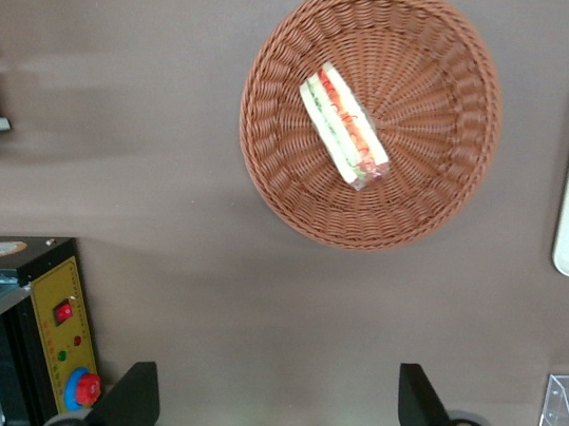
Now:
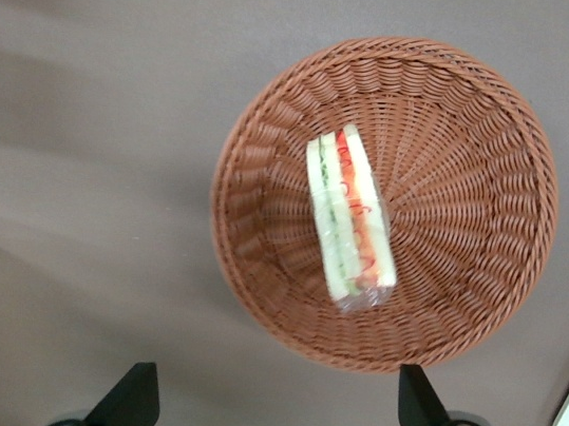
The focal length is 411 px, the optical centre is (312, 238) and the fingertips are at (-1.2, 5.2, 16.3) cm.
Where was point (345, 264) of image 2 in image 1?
[349, 158]
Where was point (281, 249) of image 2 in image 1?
[303, 175]
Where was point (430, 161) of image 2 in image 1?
[394, 73]
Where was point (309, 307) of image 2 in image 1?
[337, 213]
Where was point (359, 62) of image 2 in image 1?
[319, 14]
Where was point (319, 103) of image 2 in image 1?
[299, 55]
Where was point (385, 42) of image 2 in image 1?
out of view
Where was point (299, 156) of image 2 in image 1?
[296, 100]
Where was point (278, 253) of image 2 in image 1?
[301, 179]
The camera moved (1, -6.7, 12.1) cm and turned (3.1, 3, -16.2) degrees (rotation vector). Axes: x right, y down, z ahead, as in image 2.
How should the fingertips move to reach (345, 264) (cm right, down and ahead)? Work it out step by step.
In image 1: (349, 158)
Lens distortion: small
Without the rotation = (349, 158) rotated by (-3.1, -3, 16.2) degrees = (345, 191)
Disparity in y = 191 − 264 = -73 px
Pixels from centre = 191 − 238 = -47 px
Depth = (focal length × move down − pixels from centre × move ahead) ÷ disparity = (411 × (-6.7) − (-47) × 12.1) ÷ (-73) = (-2753.7 − (-568.7)) ÷ (-73) = -2185 ÷ (-73) = 29.9 cm
Right of the camera = (x − centre x) × depth ÷ focal length = (345 − 312) × 29.9 ÷ 411 = 2.4 cm
Down from the camera = (y − centre y) × depth ÷ focal length = (264 − 238) × 29.9 ÷ 411 = 1.9 cm
From the fingertips = (right, down, depth) − fingertips = (2.4, 1.9, 29.9) − (-1.2, 5.2, 16.3) = (3.6, -3.3, 13.6) cm
Is that point where the fingertips would close? no
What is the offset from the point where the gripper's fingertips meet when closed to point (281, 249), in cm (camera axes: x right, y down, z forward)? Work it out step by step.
In image 1: (303, 175)
Lens distortion: small
Without the rotation = (303, 175) rotated by (-3.1, -3, 16.2) degrees = (297, 194)
Disparity in y = 194 − 249 = -55 px
Pixels from centre = 194 − 238 = -44 px
Depth = (focal length × move down − pixels from centre × move ahead) ÷ disparity = (411 × (-6.7) − (-44) × 12.1) ÷ (-55) = (-2753.7 − (-532.4)) ÷ (-55) = -2221.3 ÷ (-55) = 40.4 cm
Right of the camera = (x − centre x) × depth ÷ focal length = (281 − 312) × 40.4 ÷ 411 = -3.0 cm
Down from the camera = (y − centre y) × depth ÷ focal length = (249 − 238) × 40.4 ÷ 411 = 1.1 cm
From the fingertips = (right, down, depth) − fingertips = (-3.0, 1.1, 40.4) − (-1.2, 5.2, 16.3) = (-1.8, -4.1, 24.1) cm
Is that point where the fingertips would close? no
